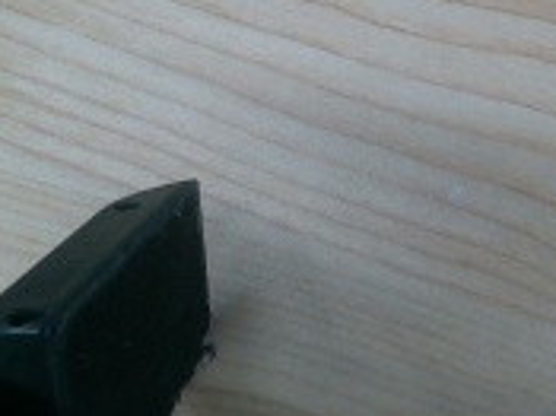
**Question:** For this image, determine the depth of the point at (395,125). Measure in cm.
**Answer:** roughly 11.7 centimetres

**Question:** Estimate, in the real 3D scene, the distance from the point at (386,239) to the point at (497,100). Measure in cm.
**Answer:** roughly 3.2 centimetres

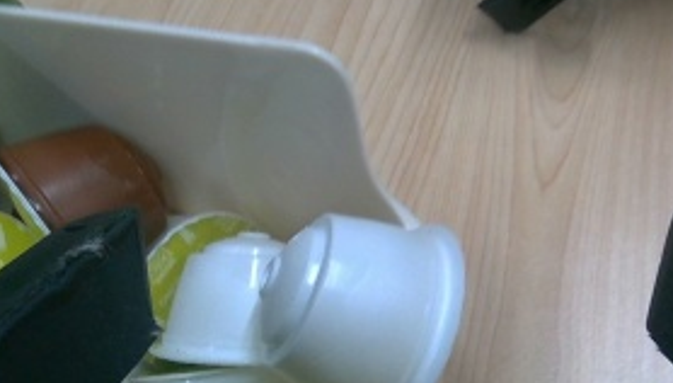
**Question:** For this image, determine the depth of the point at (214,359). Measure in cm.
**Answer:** roughly 12.9 centimetres

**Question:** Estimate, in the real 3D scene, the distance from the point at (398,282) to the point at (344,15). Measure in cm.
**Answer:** roughly 20.6 centimetres

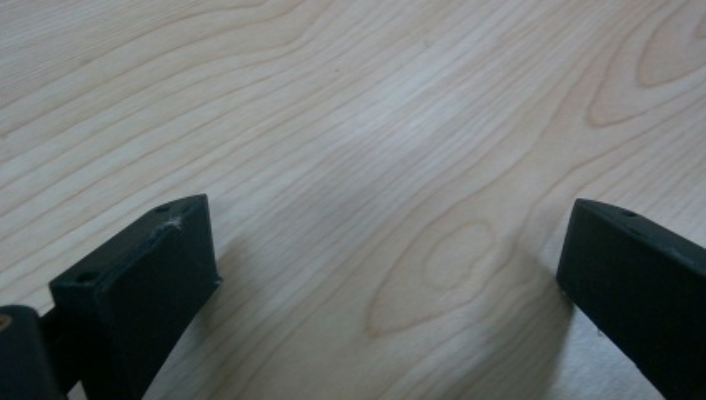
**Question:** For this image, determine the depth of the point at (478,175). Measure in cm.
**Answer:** roughly 11.2 centimetres

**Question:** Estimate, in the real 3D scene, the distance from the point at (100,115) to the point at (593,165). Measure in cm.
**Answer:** roughly 16.2 centimetres

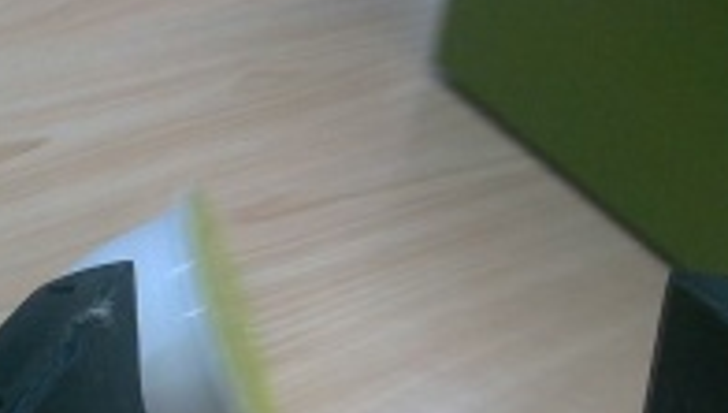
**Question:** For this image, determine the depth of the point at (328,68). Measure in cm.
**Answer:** roughly 28.0 centimetres

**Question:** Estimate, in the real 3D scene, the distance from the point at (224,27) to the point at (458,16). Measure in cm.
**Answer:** roughly 8.3 centimetres

